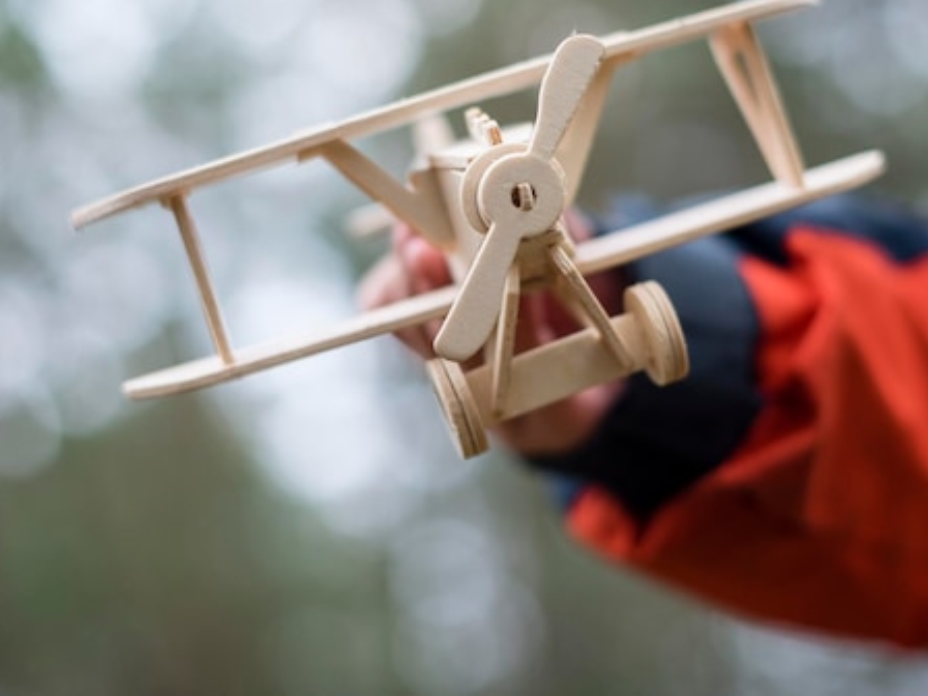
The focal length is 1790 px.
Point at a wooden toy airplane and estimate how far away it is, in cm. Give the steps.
Location: (514, 222)
Edge pixels: (129, 384), (875, 154)
Span in the image = √((875 − 129)² + (384 − 154)²) = 781 px
Actual span ≈ 20.0 cm
Depth = focal length × actual span / span in the image = 1790 × 20.0 / 781 = 45.8 cm
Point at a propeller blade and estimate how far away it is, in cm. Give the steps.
Location: (479, 295)
Edge pixels: (452, 359), (512, 222)
Span in the image = √((512 − 452)² + (359 − 222)²) = 150 px
Actual span ≈ 3.6 cm
Depth = focal length × actual span / span in the image = 1790 × 3.6 / 150 = 43.0 cm
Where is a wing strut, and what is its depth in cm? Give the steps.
Location: (201, 276)
Edge pixels: (175, 195), (228, 363)
Span in the image = √((228 − 175)² + (363 − 195)²) = 176 px
Actual span ≈ 4.7 cm
Depth = focal length × actual span / span in the image = 1790 × 4.7 / 176 = 47.8 cm
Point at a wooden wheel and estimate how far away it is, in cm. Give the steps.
Location: (458, 409)
Edge pixels: (438, 359), (477, 454)
Span in the image = √((477 − 438)² + (454 − 359)²) = 103 px
Actual span ≈ 2.6 cm
Depth = focal length × actual span / span in the image = 1790 × 2.6 / 103 = 45.2 cm
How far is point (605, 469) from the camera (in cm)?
62.7
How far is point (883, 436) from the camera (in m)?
0.615
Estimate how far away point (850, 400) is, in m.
0.604
